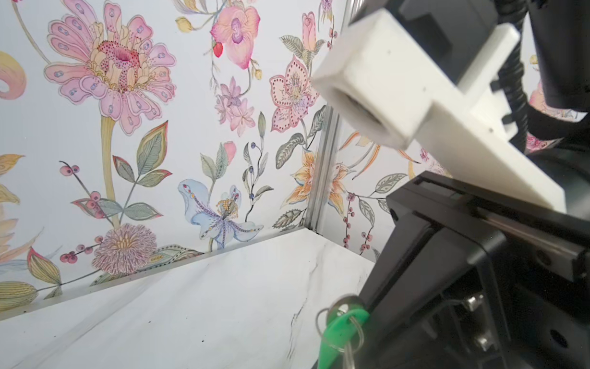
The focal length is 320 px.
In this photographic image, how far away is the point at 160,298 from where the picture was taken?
1.652ft

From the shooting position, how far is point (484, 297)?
100 millimetres

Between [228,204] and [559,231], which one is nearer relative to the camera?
[559,231]

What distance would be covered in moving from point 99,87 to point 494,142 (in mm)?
507

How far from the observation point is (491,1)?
9.3 cm

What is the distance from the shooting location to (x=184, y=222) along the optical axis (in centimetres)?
63.0

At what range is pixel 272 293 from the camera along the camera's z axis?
0.555 meters

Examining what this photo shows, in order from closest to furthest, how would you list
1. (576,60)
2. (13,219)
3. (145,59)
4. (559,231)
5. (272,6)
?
(559,231), (576,60), (13,219), (145,59), (272,6)

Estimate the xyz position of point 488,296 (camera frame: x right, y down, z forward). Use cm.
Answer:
(6.7, 3.6, 9.9)

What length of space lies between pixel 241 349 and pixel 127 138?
32.3cm

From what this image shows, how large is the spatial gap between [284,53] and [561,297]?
26.69 inches

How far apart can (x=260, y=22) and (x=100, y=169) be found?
353mm

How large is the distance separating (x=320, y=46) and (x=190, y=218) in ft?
1.480

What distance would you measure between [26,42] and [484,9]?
48.6 centimetres

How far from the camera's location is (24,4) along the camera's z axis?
417 millimetres

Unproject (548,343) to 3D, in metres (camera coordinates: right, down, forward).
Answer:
(0.088, 0.052, 0.095)

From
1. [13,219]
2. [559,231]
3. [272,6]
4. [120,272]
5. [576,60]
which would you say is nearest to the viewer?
[559,231]

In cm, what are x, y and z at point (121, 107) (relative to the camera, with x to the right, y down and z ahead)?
(-23.0, -9.4, 50.8)

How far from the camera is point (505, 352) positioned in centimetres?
10.7

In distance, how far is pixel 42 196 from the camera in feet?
1.542

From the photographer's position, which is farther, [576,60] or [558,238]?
[576,60]

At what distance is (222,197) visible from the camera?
67.9cm

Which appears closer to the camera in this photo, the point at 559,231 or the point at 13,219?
the point at 559,231
